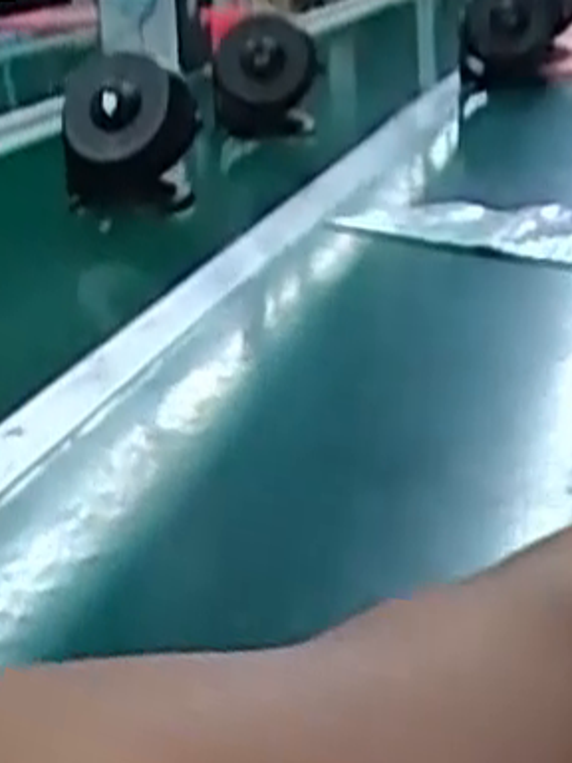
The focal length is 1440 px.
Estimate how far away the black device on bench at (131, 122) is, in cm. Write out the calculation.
Endpoints: (129, 51), (129, 205)
Actual span ≈ 13.3 cm
Apparent span = 205 - 51 = 154 px
Distance from the camera = focal length · actual span / apparent span = 1440 · 13.3 / 154 = 124.4 cm
